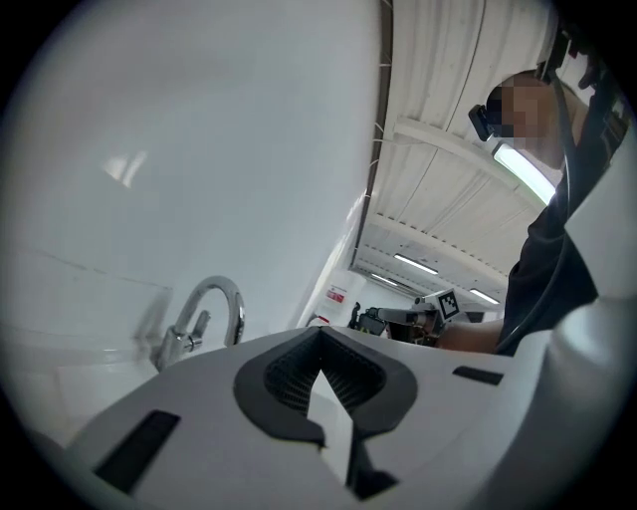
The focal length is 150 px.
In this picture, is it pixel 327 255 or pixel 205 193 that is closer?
pixel 205 193

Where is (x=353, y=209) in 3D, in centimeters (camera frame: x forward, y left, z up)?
(187.0, -46.0, 56.3)

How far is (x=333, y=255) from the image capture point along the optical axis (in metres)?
1.82

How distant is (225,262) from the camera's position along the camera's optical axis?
35.9cm

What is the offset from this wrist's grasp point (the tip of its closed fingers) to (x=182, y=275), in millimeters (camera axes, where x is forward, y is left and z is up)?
(141, 292, 7)

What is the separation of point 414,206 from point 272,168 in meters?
2.62

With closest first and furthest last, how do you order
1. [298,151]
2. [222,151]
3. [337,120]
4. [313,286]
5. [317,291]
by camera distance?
1. [222,151]
2. [298,151]
3. [337,120]
4. [313,286]
5. [317,291]

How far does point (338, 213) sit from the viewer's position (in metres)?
1.29

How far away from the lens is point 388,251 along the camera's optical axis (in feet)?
14.12

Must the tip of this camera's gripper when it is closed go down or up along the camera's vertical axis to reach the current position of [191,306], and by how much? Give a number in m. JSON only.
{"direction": "down", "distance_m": 0.043}

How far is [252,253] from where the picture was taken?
454 millimetres

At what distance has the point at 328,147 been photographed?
0.62 metres

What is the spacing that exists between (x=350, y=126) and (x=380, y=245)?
385.7cm

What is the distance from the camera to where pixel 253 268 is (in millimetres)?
484

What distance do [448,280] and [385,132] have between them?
490.9cm

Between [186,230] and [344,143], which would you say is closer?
[186,230]

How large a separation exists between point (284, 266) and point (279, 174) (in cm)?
41.5

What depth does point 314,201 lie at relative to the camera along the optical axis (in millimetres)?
724

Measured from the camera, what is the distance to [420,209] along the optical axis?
87.28 inches

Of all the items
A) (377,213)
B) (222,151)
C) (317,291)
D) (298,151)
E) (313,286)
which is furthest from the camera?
(377,213)

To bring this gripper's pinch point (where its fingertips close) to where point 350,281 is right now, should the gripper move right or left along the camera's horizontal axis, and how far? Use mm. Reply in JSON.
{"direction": "right", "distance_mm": 244}

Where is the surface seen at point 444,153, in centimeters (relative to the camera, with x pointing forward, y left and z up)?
(121.7, -143.0, 112.8)

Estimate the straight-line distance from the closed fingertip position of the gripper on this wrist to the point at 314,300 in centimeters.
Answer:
176.4

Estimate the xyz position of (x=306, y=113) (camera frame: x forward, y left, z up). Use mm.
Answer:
(380, 39, 452)

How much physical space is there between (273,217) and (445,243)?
3.48m

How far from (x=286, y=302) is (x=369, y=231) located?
10.934ft

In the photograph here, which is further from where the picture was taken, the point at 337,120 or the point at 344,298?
the point at 344,298
